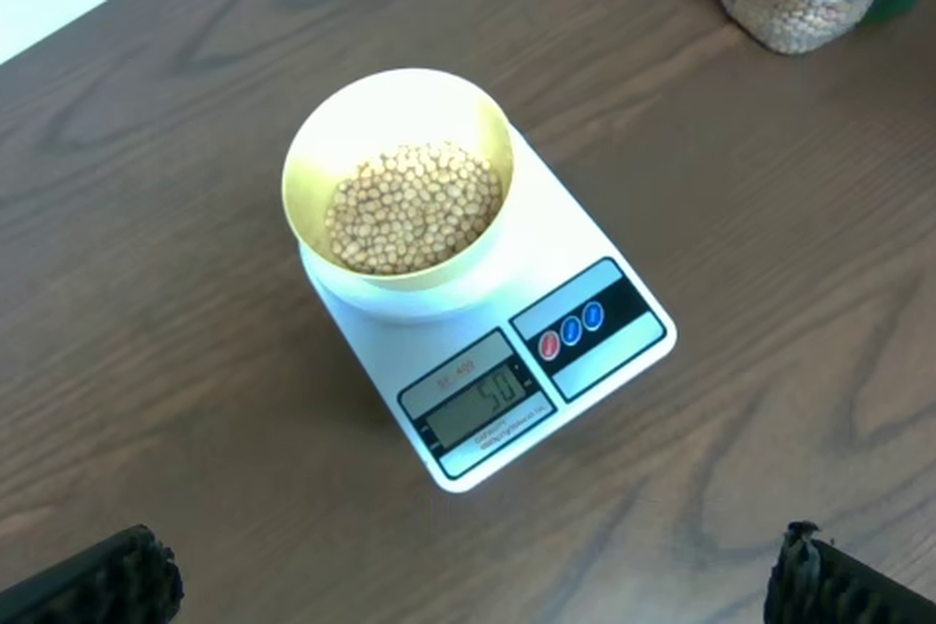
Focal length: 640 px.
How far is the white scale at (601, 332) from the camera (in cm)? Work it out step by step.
True span ~ 14.9 cm
Edge pixels: (373, 378), (600, 231)
Apparent span = sqrt((600 - 373)**2 + (378 - 231)**2) = 270 px
Depth = focal length * true span / apparent span = 640 * 14.9 / 270 = 35.3 cm
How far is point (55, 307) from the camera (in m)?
0.41
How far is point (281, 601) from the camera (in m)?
0.33
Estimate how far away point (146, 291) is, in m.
0.40
